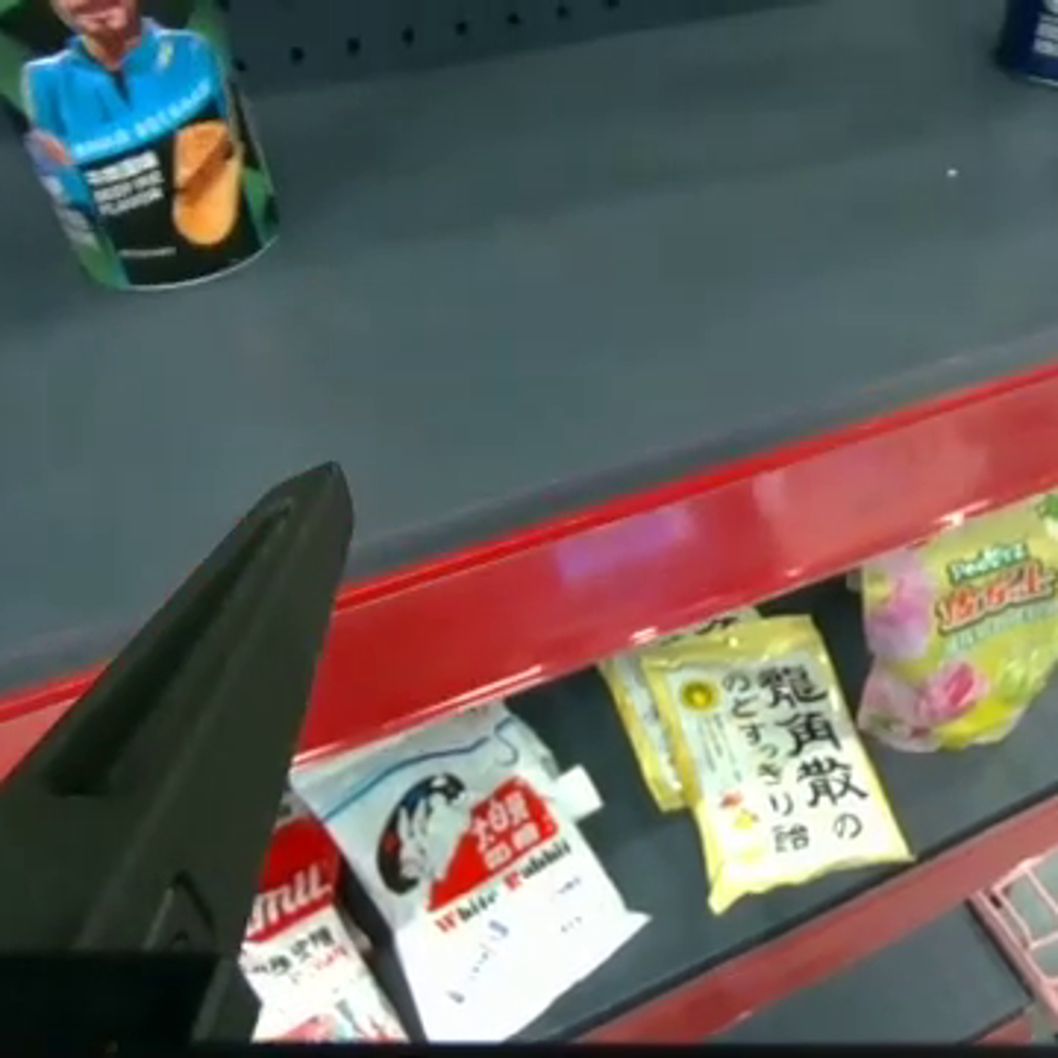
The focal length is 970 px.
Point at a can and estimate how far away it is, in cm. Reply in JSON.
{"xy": [107, 72], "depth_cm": 26.4}
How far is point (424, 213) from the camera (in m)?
0.34
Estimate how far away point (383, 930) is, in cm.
56.6
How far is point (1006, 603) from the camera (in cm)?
60.2
